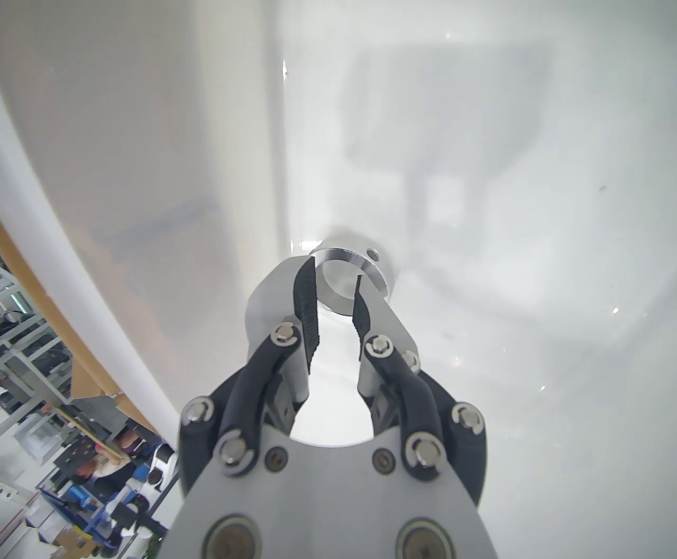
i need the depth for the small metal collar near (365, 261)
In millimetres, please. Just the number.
121
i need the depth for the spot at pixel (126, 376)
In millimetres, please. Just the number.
82
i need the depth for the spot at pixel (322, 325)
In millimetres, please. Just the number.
179
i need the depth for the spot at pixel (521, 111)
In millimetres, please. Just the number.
82
